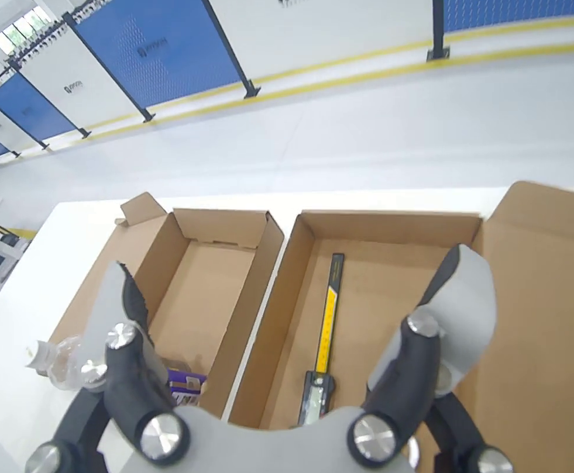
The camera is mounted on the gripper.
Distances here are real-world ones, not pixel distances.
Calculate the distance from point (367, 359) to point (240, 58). 9 feet
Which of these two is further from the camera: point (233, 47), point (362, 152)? point (233, 47)
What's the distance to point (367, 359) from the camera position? 1 foot
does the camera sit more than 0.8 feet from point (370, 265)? yes
